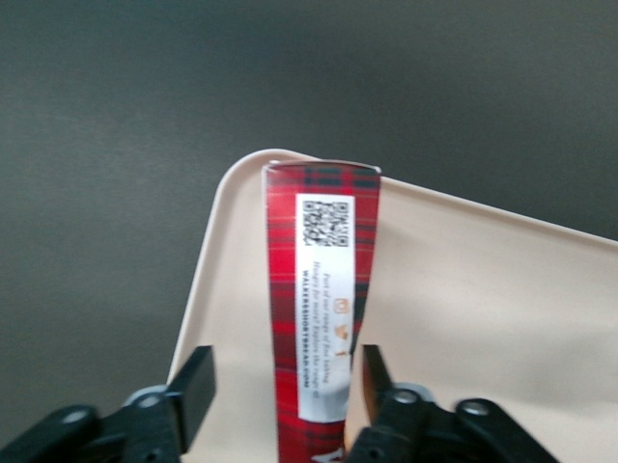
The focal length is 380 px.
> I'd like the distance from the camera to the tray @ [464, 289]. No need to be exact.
238 millimeters
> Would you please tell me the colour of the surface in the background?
The background surface is dark grey.
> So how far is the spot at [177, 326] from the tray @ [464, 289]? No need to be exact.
179 millimeters
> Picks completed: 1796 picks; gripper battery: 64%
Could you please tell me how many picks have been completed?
1796 picks have been completed.
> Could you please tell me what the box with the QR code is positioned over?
The box is over the tray.
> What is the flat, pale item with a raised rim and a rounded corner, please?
A tray
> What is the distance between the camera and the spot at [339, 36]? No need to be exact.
234 millimeters
